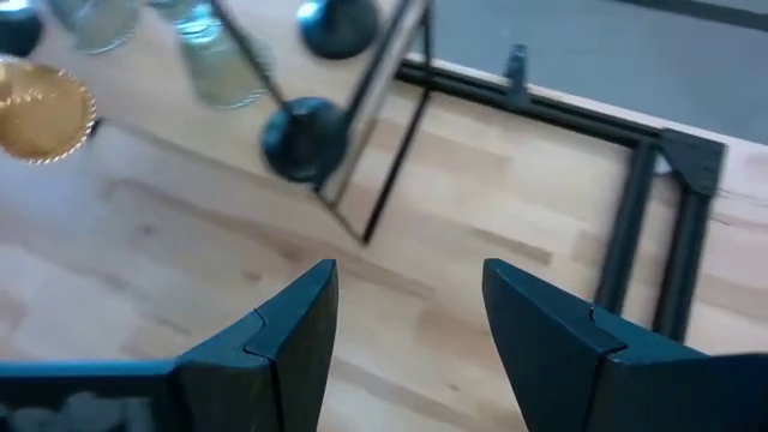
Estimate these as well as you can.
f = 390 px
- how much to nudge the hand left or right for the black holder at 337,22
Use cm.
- 5 centimetres left.
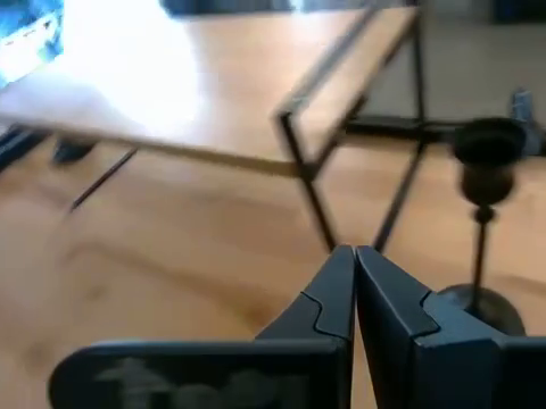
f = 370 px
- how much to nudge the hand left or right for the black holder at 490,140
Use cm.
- 6 centimetres right.
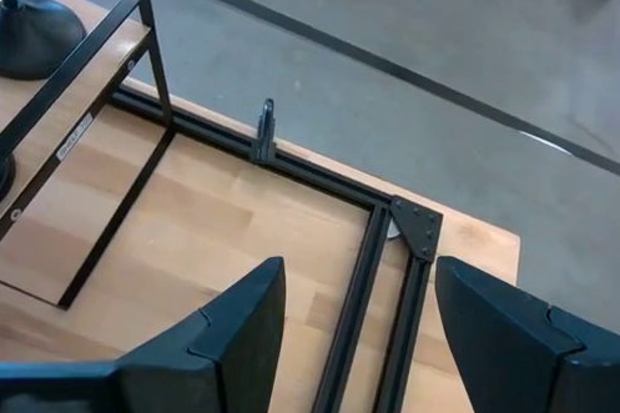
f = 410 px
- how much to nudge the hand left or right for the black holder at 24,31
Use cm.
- 21 centimetres left.
